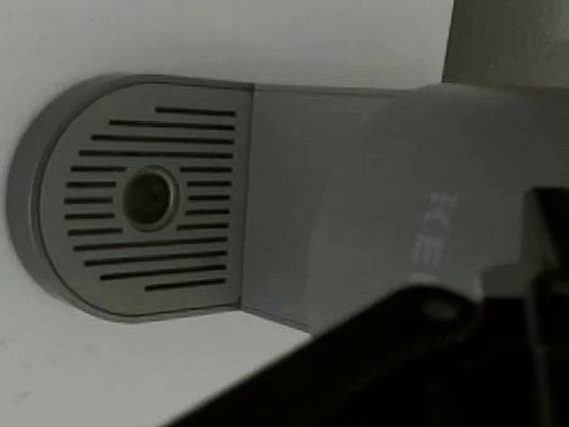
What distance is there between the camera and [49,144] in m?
0.387

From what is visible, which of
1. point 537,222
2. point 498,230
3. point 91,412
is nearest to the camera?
point 537,222

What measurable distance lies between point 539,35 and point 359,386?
0.744 m

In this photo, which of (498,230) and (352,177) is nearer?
(498,230)

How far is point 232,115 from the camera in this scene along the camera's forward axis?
1.438ft

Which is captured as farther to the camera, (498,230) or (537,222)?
(498,230)

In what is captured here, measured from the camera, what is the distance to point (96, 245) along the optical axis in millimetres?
402

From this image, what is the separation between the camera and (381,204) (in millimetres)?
231

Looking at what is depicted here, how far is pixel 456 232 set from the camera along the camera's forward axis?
0.688 feet

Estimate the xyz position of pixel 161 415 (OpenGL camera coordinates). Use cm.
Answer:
(-5.7, -9.6, -45.9)

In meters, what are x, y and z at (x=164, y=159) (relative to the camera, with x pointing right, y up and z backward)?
(-0.052, 0.025, -0.417)

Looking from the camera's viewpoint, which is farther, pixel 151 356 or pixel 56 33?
pixel 151 356

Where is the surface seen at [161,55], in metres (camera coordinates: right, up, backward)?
(-0.056, 0.073, -0.429)

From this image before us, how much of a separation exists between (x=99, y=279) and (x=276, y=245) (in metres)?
0.076

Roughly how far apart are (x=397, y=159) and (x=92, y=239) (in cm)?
20.0

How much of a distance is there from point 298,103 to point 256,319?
131mm

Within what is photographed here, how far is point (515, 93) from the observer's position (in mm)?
242

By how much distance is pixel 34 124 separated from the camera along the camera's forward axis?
1.293 feet

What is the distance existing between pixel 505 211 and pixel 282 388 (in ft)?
0.362

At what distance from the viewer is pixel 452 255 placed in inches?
8.25

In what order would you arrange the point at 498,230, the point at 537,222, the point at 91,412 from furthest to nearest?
the point at 91,412 → the point at 498,230 → the point at 537,222

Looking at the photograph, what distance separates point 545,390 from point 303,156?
0.306 m

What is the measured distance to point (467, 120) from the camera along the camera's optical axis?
0.230 m
